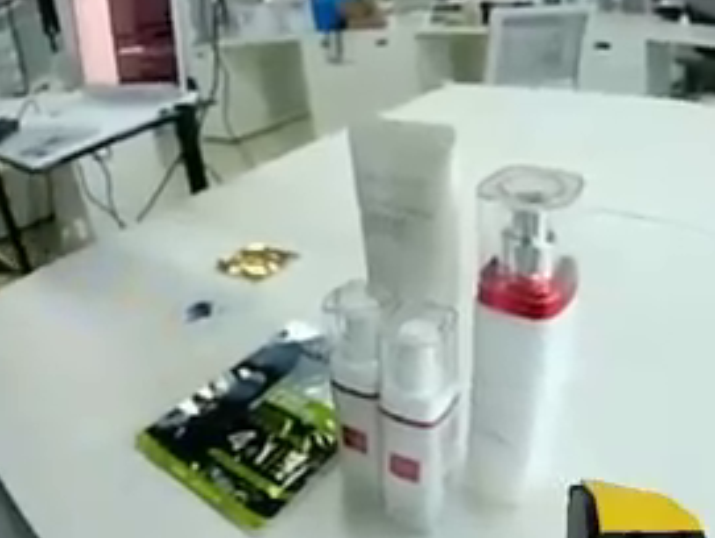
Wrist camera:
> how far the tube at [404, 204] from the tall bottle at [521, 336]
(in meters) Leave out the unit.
0.074
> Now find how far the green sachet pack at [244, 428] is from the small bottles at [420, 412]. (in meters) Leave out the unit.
0.156
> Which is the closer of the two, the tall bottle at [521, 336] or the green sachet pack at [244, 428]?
tall bottle
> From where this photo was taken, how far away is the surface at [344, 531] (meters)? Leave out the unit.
0.264
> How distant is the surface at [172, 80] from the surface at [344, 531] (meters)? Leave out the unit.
0.656
